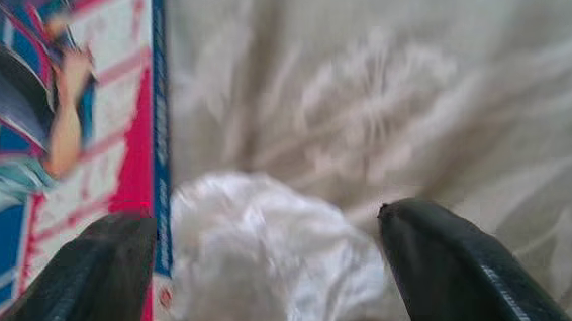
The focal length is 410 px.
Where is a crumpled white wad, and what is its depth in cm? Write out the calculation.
Position in the image: (265, 264)
Edges: (171, 309), (342, 216)
Apparent size = sqrt((342 - 171)^2 + (309 - 216)^2) = 195 px
Actual size: about 6.0 cm
Distance = focal length * actual size / apparent size = 410 * 6.0 / 195 = 12.6 cm
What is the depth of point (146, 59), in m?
0.158
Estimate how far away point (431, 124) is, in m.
0.133
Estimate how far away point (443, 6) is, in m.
0.147
